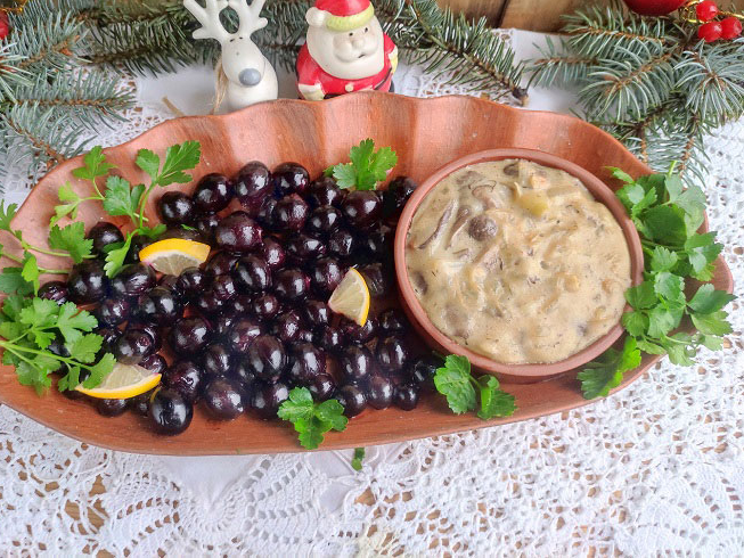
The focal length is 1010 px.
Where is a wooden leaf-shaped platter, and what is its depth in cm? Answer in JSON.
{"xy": [313, 149], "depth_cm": 64.2}
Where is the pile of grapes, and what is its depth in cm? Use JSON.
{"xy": [258, 302], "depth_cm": 58.7}
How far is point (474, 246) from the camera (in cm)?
57.4
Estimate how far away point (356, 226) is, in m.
0.613
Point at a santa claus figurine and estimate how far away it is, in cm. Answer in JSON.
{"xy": [344, 46], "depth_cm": 61.8}
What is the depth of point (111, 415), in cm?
57.7
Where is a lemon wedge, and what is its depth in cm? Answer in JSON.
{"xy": [123, 383], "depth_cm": 56.8}
